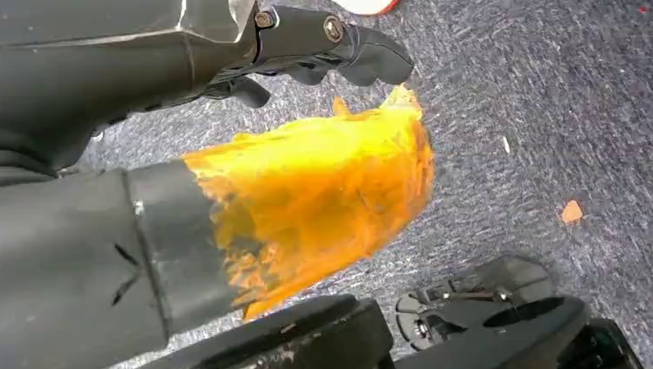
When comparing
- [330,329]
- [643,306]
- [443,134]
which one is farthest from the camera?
[443,134]

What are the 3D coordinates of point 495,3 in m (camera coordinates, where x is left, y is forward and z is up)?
(-0.248, 0.553, 0.267)

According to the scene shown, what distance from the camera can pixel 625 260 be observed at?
0.466 metres

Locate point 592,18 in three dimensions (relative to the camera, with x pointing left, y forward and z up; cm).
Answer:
(-34.7, 49.7, 21.8)

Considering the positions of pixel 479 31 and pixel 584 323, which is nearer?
pixel 584 323

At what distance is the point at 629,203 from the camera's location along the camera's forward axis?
0.469 m

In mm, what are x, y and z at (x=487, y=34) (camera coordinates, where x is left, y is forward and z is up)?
(-238, 557, 223)

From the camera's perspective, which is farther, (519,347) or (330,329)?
(519,347)

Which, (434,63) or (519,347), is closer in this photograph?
(519,347)

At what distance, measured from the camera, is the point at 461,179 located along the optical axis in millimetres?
563

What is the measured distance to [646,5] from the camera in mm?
472

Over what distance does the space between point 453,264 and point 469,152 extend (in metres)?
0.167

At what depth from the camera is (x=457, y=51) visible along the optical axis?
57.6 cm

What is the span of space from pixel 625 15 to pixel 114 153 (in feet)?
3.575

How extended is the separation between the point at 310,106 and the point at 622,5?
0.463m

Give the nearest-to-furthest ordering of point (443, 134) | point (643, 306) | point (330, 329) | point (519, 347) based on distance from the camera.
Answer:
1. point (330, 329)
2. point (519, 347)
3. point (643, 306)
4. point (443, 134)

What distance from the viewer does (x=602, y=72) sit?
1.604 feet

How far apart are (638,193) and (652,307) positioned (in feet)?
0.440

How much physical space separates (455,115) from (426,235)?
7.39 inches

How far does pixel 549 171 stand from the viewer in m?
0.511

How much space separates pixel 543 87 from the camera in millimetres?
520

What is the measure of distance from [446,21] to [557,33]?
154 millimetres

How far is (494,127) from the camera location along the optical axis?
54.7cm
